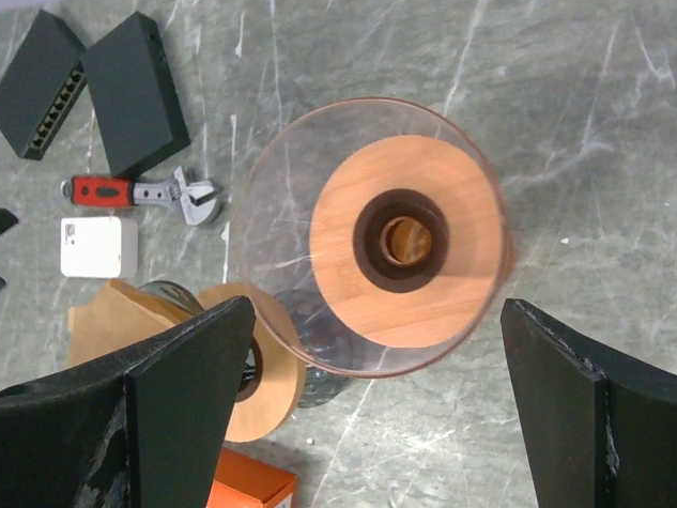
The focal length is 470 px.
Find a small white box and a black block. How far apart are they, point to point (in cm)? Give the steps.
Small white box: at (98, 240), depth: about 53.0 cm
Black block: at (127, 68), depth: about 51.1 cm
Gap across the image: about 19.5 cm
Depth gap = 53.0 - 51.1 = 1.9 cm
Total distance = sqrt(gap across the image^2 + depth gap^2) = sqrt(19.5^2 + 1.9^2) = 19.6 cm
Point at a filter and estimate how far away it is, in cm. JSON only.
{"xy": [369, 221], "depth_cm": 27.3}
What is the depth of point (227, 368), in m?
0.127
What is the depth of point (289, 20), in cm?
46.4
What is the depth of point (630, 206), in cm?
34.9
